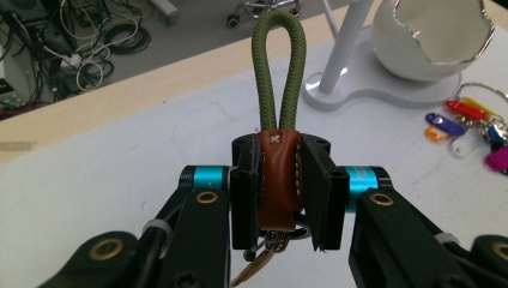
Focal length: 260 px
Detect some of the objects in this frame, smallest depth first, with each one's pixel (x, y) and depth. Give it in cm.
white ceramic bowl: [416, 40]; 29.5 cm
colorful key tag: [461, 147]; 32.5 cm
colorful key tag: [495, 135]; 32.8 cm
colorful key tag: [430, 132]; 33.1 cm
colorful key tag: [471, 112]; 34.0 cm
colorful key tag: [436, 120]; 34.1 cm
colorful key tag: [466, 100]; 35.3 cm
white stand: [352, 70]; 36.7 cm
black cable: [107, 66]; 122.8 cm
black cable: [140, 39]; 133.3 cm

